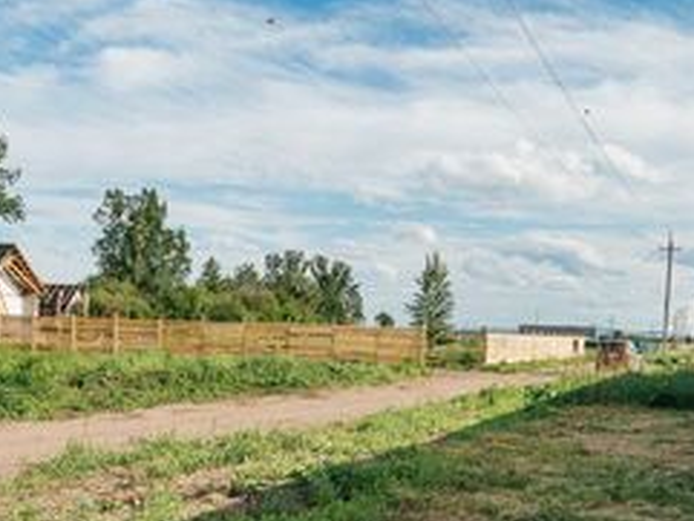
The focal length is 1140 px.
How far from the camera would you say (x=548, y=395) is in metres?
22.2

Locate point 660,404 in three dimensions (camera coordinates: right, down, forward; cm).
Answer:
(582, 266, 2095)

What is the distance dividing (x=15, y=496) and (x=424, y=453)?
4360 mm

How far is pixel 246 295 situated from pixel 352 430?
49.8 metres

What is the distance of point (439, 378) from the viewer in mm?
33653

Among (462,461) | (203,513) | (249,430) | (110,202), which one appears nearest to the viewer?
(203,513)

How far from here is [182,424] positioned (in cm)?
1722

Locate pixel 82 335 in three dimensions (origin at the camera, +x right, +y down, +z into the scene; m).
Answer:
(-8.66, 2.44, 37.98)

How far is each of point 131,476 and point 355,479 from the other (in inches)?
89.2

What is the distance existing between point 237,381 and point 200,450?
1264 centimetres

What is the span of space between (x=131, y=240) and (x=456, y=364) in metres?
39.1

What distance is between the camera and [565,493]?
9697 mm

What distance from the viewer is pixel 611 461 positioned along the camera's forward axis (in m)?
12.0

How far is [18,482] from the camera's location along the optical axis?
10.4m

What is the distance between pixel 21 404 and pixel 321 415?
16.0 feet

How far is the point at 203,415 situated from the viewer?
744 inches

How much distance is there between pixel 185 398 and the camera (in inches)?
866

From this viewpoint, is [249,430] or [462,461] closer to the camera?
[462,461]

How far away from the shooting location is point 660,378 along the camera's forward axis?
24488 mm

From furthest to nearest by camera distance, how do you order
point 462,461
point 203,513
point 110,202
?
point 110,202, point 462,461, point 203,513

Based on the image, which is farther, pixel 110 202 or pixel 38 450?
pixel 110 202

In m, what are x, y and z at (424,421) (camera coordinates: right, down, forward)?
(1.15, 2.35, 16.73)
